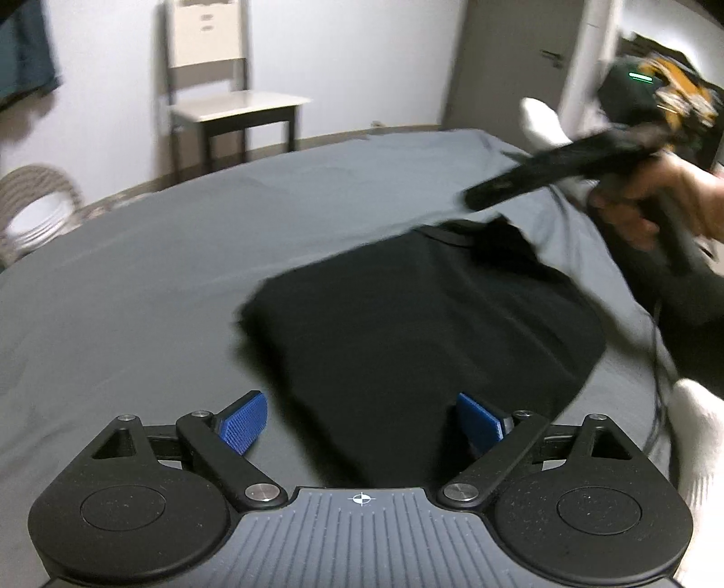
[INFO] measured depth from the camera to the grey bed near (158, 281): 0.217 metres
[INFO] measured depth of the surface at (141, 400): 0.153 metres
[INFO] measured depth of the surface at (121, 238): 0.244 metres
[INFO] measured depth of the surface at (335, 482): 0.134 metres
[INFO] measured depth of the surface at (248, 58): 1.049 metres
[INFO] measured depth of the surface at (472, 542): 0.047 metres
